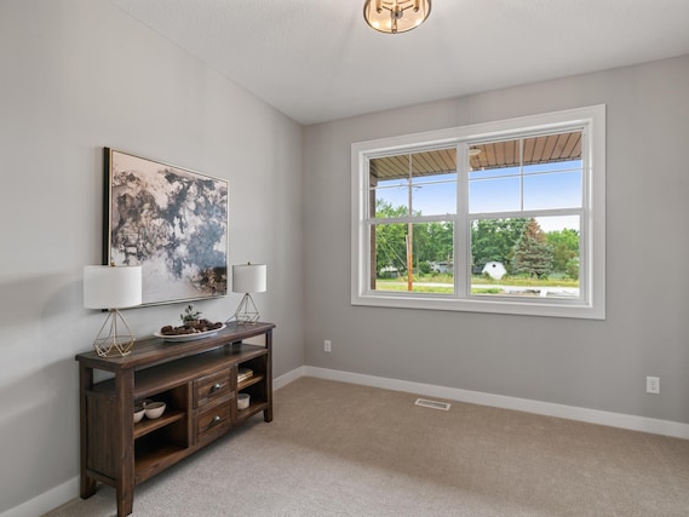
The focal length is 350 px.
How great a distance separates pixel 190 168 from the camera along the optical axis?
2.61 metres

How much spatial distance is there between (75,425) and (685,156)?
4.30m

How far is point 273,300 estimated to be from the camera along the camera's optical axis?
3472 mm

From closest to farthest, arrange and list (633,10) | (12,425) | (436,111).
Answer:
(12,425), (633,10), (436,111)

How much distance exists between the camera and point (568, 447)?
235 cm

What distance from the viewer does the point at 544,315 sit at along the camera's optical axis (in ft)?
9.44

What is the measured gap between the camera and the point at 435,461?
7.24 feet

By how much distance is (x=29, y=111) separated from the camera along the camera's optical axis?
175 centimetres

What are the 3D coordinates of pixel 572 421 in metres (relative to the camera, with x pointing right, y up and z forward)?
(1.81, -1.30, 2.73)

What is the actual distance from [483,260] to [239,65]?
2.67 m

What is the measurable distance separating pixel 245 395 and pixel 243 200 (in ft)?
5.35

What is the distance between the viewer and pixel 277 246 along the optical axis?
11.7ft

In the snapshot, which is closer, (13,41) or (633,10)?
(13,41)

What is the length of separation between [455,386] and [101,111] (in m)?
3.38

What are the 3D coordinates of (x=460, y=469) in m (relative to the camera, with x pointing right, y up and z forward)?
(0.72, -1.30, 2.13)

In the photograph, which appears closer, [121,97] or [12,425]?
[12,425]

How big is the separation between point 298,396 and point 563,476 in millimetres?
2127

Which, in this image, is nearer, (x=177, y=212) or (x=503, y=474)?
(x=503, y=474)

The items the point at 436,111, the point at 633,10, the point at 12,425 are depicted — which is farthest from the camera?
the point at 436,111

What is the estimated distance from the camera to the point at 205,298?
268 cm

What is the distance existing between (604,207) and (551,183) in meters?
0.46

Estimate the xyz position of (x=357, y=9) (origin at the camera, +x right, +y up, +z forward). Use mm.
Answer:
(82, 1497, 2087)

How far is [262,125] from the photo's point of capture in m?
3.34
